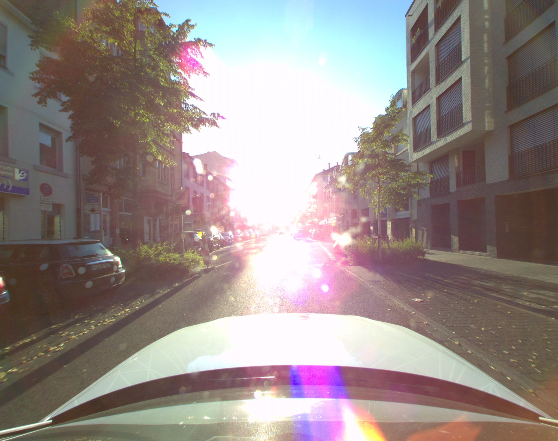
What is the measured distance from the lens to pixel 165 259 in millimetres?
7919

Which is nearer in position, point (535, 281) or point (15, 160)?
point (535, 281)

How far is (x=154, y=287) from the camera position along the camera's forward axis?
659 centimetres

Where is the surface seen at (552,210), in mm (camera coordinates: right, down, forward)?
(12361, -430, 9846)

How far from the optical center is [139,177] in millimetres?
8687

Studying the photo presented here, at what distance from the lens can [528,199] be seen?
9.68 m

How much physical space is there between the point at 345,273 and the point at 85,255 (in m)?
7.02

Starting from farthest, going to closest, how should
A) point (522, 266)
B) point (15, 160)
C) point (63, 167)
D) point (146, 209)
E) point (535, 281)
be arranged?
point (146, 209) > point (63, 167) > point (15, 160) > point (522, 266) > point (535, 281)

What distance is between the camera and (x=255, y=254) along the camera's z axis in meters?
13.7

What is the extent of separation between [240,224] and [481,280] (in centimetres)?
4524

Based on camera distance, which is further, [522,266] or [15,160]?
[15,160]

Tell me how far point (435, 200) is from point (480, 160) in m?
2.98

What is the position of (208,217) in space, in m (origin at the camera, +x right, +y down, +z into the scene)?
(-9.88, -0.38, 32.26)

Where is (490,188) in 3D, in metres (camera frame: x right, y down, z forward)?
(9.72, -1.45, 10.14)

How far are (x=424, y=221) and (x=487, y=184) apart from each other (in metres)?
5.16

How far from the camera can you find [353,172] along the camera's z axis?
911 cm

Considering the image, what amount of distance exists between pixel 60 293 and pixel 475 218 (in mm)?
16400

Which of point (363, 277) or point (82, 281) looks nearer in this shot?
point (82, 281)

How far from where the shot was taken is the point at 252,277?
7.33 metres

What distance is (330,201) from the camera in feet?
148

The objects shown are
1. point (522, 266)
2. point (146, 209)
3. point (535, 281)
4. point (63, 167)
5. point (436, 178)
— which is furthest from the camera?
point (146, 209)

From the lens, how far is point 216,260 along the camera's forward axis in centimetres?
1193

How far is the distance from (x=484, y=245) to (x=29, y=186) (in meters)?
20.9
